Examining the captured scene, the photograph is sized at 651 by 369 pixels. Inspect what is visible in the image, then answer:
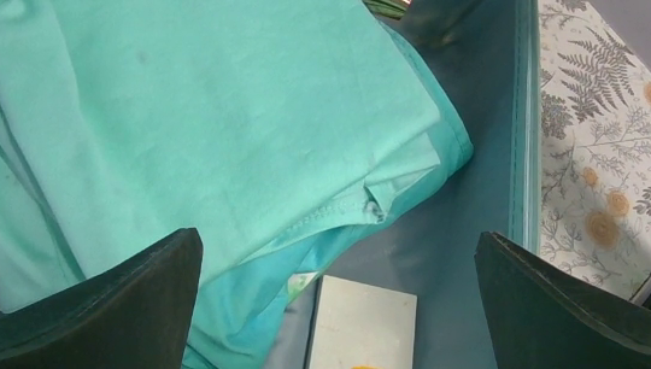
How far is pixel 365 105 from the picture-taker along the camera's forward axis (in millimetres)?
307

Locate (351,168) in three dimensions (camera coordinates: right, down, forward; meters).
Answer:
(0.015, -0.009, 0.291)

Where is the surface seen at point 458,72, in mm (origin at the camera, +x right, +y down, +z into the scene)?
(126, -106, 483)

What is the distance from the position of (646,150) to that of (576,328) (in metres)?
0.576

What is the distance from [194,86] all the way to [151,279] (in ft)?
0.601

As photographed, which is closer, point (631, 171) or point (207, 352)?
point (207, 352)

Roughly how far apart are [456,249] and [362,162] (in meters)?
0.138

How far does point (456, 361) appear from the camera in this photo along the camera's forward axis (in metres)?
0.344

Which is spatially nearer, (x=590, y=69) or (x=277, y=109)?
(x=277, y=109)

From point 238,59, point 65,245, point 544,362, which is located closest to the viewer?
point 544,362

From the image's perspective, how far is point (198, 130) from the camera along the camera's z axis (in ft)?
0.897

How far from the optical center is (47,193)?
0.235 m

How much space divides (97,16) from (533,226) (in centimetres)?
28.7

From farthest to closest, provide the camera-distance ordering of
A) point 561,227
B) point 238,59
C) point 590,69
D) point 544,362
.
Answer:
point 590,69 > point 561,227 > point 238,59 > point 544,362

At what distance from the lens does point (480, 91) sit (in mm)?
438

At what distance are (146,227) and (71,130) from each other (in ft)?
0.184

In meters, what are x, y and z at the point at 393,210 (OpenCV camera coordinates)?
(0.047, 0.018, 0.353)

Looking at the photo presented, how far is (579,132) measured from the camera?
542mm

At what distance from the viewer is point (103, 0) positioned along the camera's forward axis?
27.0cm

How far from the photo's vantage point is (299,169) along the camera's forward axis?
0.282 meters

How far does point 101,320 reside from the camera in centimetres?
9.0

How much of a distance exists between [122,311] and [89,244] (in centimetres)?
15.6
